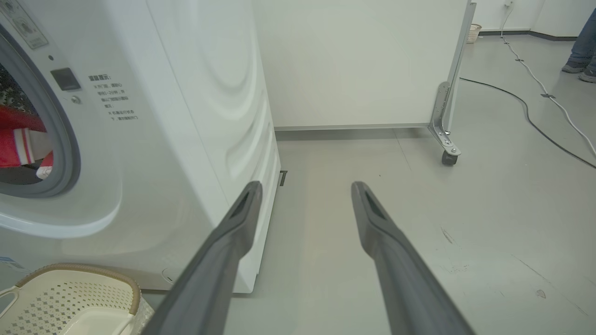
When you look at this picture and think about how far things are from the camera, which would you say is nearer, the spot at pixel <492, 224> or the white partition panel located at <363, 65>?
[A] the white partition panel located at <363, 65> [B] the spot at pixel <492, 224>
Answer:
B
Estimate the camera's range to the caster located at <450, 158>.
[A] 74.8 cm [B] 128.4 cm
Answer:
A
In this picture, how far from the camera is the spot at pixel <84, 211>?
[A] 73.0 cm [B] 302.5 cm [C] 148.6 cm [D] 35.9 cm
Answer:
D
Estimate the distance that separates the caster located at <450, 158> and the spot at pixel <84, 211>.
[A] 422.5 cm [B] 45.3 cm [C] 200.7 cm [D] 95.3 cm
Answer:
D
